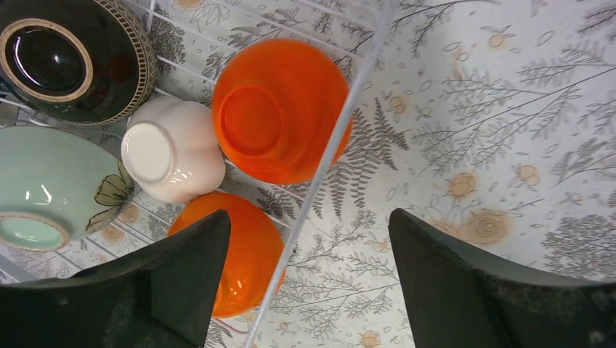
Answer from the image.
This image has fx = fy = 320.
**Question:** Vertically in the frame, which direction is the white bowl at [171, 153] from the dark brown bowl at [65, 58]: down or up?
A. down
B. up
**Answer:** A.

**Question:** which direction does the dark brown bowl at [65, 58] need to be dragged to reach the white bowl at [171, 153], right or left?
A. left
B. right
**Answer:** B.

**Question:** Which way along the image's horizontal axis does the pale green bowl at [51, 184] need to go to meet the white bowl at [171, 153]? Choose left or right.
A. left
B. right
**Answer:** B.

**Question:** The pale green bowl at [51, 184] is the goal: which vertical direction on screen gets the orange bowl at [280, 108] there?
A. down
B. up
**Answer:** A.

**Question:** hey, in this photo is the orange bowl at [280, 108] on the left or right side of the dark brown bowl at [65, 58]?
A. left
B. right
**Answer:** B.

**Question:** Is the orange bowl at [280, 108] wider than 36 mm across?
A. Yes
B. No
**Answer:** A.

